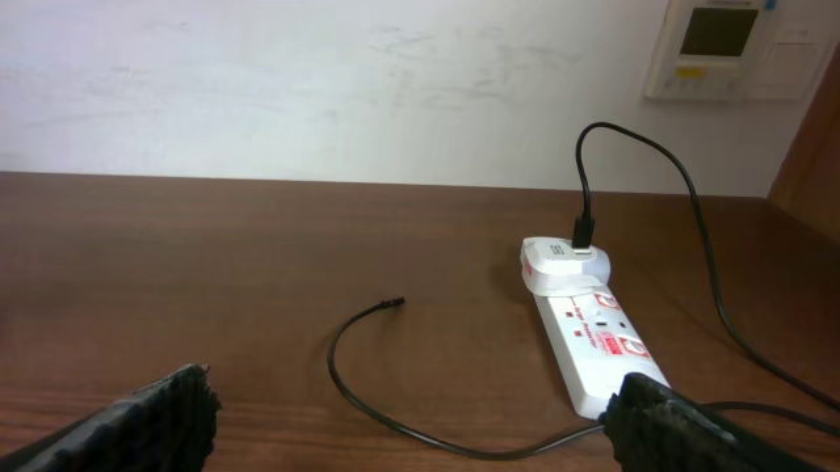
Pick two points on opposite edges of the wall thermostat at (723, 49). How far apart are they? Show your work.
Physical size ≈ 13.5 cm
Endpoints: (656, 48), (763, 50)
Apparent size = √((763 - 656)² + (50 - 48)²) = 107 px
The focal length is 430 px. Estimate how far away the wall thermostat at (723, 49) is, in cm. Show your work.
Distance from the camera = focal length · physical size / apparent size = 430 · 13.5 / 107 = 54.3 cm
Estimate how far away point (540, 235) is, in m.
0.509
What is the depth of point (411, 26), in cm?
52.3
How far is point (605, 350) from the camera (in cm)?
30.9
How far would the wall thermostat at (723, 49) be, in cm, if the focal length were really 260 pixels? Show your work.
Distance from the camera = focal length · physical size / apparent size = 260 · 13.5 / 107 = 32.8 cm
